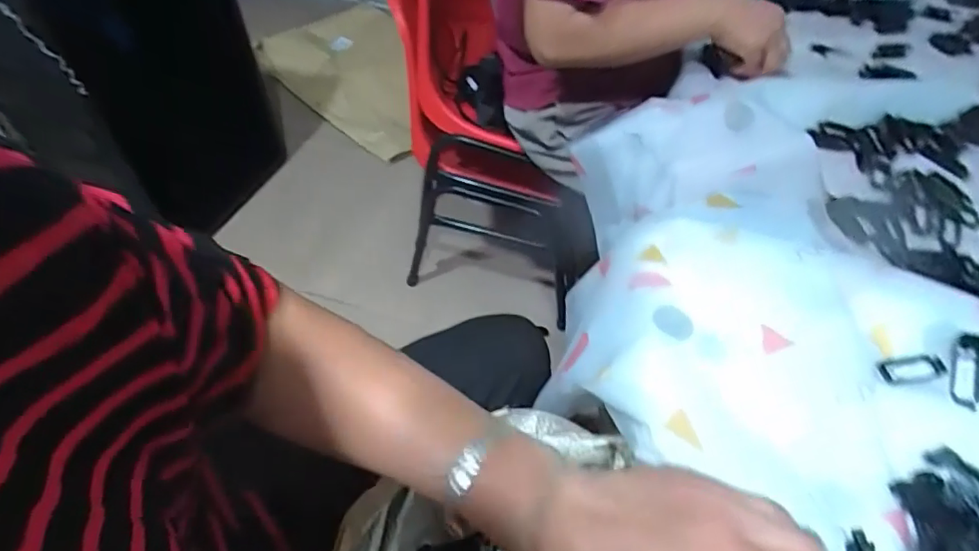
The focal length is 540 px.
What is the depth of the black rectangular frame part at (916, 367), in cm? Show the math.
Endpoints: (879, 374), (945, 365)
Actual size ~ 4.9 cm
Size in pixels = sqrt((945 - 879)**2 + (374 - 365)**2) = 67 px
Depth = focal length * actual size / size in pixels = 540 * 4.9 / 67 = 39.5 cm
